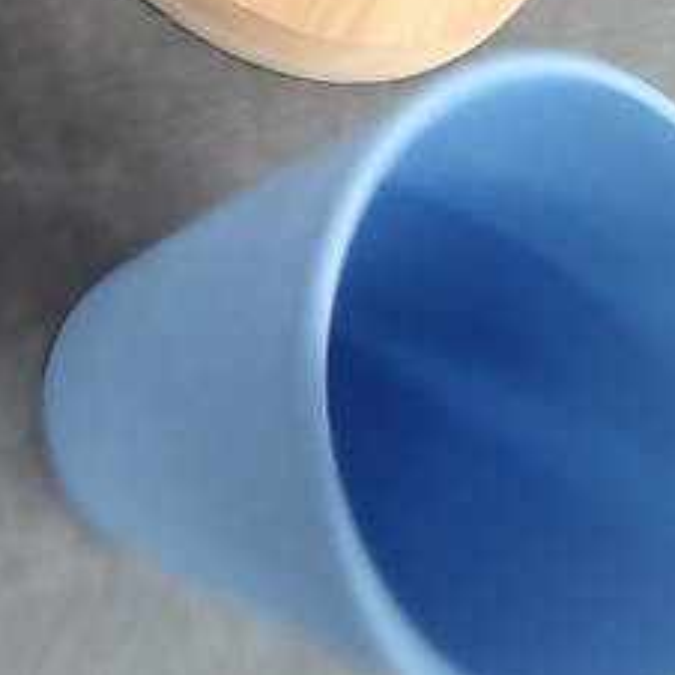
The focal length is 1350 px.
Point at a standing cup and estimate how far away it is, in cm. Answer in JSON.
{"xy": [500, 401], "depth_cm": 23.1}
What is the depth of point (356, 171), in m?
0.155
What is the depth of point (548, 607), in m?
0.192
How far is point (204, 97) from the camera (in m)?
0.272
